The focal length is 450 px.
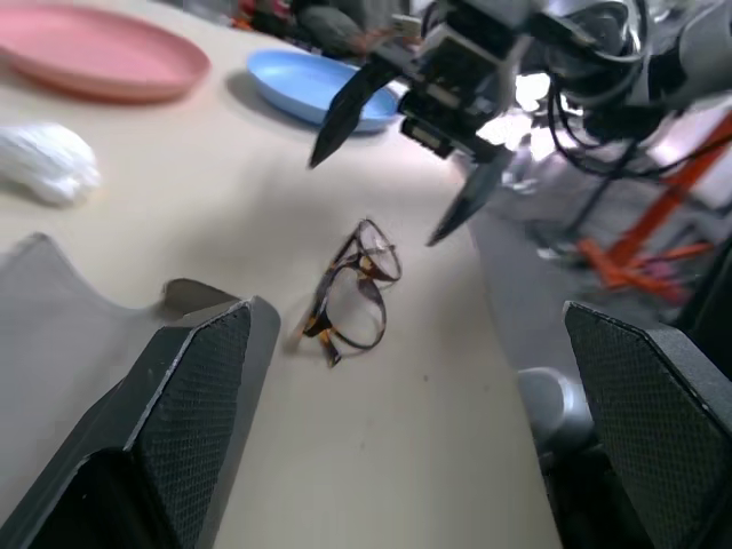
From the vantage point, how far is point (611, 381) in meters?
0.083

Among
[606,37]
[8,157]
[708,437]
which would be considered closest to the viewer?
[708,437]

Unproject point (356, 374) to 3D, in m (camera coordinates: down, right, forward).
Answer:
(0.050, -0.006, 0.232)

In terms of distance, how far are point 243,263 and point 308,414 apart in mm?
108

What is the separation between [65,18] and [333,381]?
0.489 meters

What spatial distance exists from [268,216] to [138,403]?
264 mm

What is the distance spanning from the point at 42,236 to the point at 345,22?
4.098 feet

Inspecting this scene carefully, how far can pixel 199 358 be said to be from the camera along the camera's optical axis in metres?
0.075

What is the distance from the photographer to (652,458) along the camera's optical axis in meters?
0.071

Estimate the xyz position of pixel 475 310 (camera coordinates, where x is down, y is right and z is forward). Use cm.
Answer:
(2.2, 7.3, 30.6)

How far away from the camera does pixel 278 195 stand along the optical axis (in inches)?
13.49

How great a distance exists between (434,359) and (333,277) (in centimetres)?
8.0

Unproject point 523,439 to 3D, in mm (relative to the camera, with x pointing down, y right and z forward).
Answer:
(84, 81, 233)

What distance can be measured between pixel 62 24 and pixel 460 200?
0.461 meters

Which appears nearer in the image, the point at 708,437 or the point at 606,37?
the point at 708,437

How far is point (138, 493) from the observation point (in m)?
0.058

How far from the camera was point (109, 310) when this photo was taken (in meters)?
0.213

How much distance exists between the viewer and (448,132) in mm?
278

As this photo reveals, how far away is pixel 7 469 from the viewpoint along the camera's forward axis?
152mm

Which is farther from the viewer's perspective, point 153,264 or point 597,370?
point 153,264

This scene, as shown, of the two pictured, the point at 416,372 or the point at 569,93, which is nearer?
the point at 416,372

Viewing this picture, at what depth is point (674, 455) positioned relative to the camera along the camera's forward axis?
0.066m

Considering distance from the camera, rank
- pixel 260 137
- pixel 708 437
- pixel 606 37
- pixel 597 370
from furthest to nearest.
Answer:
1. pixel 260 137
2. pixel 606 37
3. pixel 597 370
4. pixel 708 437
